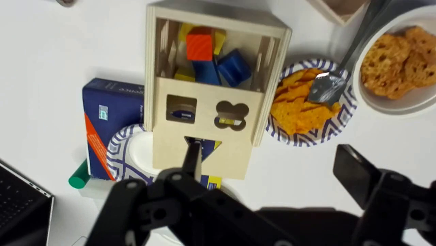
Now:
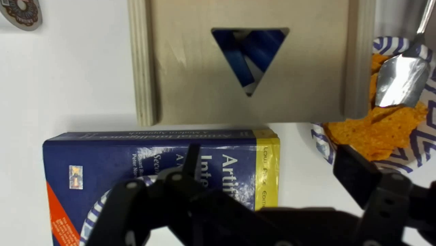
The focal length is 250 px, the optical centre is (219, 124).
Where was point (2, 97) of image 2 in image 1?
[49, 46]
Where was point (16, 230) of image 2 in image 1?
[61, 132]
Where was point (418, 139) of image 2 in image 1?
[328, 126]
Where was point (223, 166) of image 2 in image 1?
hidden
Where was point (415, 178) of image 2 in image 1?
[322, 147]
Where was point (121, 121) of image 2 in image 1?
[133, 77]
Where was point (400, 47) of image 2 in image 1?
[330, 68]
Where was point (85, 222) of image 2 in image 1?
[110, 142]
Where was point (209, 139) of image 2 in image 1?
hidden
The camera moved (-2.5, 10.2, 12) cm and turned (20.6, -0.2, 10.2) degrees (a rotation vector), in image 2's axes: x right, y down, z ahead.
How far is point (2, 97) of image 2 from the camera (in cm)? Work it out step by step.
Same point in image 1: (49, 46)
Lens distortion: small
Corrected for the turn = (49, 46) rotated by (-20.6, 0.2, -10.2) degrees = (51, 168)
Disparity in y = 168 - 97 = 71 px
Pixels from centre = 168 - 124 = 44 px
Depth = (focal length * move down - pixels from centre * move ahead) / disparity = (250 * 10.2 - 44 * 12) / 71 = (2550 - 528) / 71 = 2022 / 71 = 28.5 cm
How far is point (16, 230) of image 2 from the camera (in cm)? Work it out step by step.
Same point in image 1: (61, 132)
Lens distortion: small
Corrected for the turn = (61, 132) rotated by (-20.6, 0.2, -10.2) degrees = (59, 259)
Disparity in x = 59 - 16 = 43 px
Pixels from centre = 59 - 219 = -160 px
Depth = (focal length * move right - pixels from centre * move ahead) / disparity = (250 * (-2.5) - (-160) * 12) / 43 = (-625 - (-1920)) / 43 = 1295 / 43 = 30.1 cm
